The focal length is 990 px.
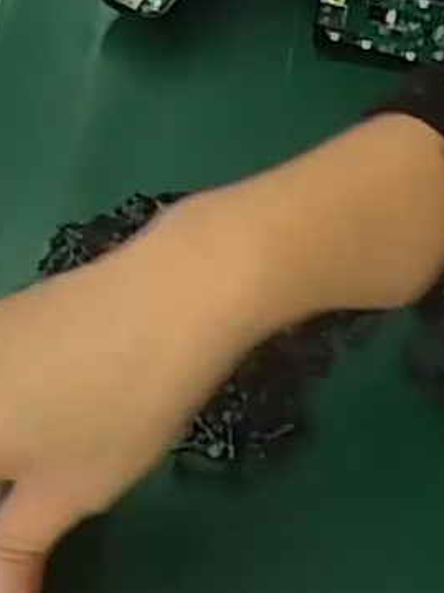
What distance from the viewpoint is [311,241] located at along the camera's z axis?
274 millimetres

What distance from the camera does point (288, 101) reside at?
0.459m

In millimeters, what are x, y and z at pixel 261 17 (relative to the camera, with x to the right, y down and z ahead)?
(19, -133, 464)

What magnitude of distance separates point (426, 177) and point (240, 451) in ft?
0.440

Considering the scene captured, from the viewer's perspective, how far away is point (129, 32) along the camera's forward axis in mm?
455

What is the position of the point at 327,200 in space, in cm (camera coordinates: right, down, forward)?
(3.0, -2.7, 28.1)

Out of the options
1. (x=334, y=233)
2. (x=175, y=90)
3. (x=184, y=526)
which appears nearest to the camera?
(x=334, y=233)

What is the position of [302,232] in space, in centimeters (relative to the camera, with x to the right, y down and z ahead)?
(2.3, -1.8, 27.4)

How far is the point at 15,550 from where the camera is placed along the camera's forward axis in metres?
0.292

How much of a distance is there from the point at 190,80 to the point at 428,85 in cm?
17.9

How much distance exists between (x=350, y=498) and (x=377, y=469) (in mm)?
14

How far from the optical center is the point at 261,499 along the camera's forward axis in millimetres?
366

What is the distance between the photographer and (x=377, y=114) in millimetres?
307

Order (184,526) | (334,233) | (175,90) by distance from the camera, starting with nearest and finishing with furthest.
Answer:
1. (334,233)
2. (184,526)
3. (175,90)

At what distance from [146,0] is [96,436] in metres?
0.258

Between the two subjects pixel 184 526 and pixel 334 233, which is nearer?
pixel 334 233

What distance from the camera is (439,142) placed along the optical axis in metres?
0.290

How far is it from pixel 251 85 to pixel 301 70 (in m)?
0.024

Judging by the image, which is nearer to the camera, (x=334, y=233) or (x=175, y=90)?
(x=334, y=233)

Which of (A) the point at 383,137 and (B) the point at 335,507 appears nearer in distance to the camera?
(A) the point at 383,137

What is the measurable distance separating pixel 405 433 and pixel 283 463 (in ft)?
0.154

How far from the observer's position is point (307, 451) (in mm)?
370

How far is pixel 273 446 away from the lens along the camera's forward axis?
36.9cm
